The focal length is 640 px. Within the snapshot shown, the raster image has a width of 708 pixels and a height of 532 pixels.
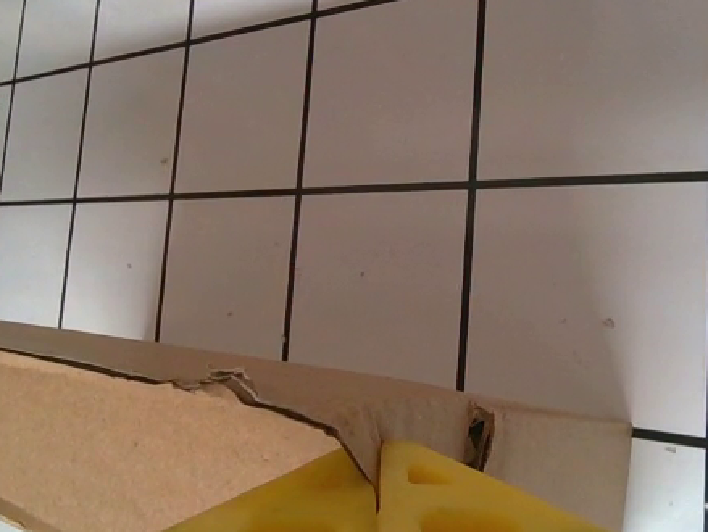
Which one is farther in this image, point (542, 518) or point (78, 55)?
point (78, 55)

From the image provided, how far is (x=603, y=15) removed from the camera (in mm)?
265

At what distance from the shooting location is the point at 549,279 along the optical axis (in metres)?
0.268

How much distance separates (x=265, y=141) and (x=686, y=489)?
26.3 cm

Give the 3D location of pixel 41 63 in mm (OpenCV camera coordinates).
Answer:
(-243, -157, 492)

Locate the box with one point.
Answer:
[60, 434]

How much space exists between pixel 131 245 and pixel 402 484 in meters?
0.369

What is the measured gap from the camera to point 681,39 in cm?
24.8

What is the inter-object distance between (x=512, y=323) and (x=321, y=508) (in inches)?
8.43

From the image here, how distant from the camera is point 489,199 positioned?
0.285 m

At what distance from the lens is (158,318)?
39.4 cm

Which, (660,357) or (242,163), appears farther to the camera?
(242,163)

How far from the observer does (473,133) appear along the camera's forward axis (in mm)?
293

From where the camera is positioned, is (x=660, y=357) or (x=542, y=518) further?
(x=660, y=357)

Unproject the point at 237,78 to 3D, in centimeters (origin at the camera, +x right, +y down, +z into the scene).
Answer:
(-6.9, -11.2, 37.6)

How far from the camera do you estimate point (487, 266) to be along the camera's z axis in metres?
0.283

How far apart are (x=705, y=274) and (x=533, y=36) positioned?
0.127 meters

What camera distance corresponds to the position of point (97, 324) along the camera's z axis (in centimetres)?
42.3
